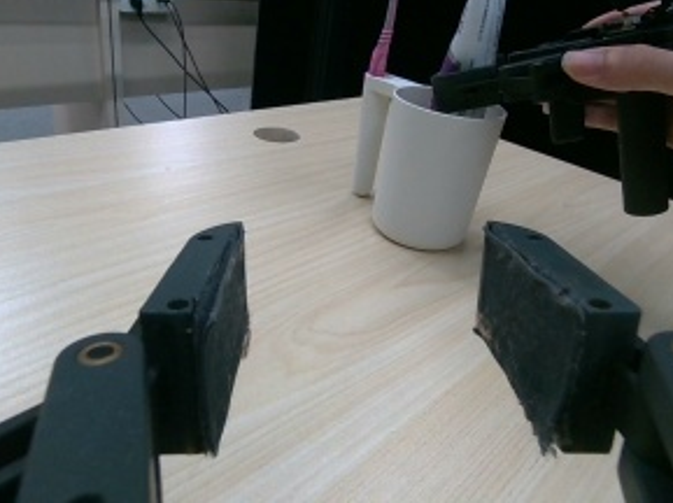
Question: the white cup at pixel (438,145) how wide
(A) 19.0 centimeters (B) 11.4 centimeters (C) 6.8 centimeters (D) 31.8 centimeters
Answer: (C)

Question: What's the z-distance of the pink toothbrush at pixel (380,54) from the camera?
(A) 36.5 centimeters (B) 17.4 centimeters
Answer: (A)

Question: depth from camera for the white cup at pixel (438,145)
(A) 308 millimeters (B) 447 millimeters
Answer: (A)

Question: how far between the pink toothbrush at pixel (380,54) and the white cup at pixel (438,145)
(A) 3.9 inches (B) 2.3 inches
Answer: (A)

